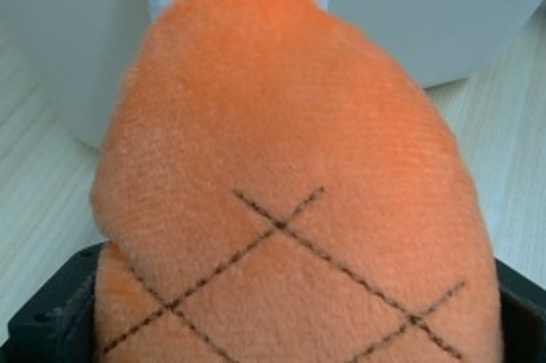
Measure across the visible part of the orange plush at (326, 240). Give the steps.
Actual size ≈ 6.1 cm
Endpoints: (109, 240), (488, 240)
Apparent size = 488 - 109 = 379 px
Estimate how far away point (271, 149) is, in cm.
6.5
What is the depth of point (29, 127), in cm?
24.1
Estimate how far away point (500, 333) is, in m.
0.071
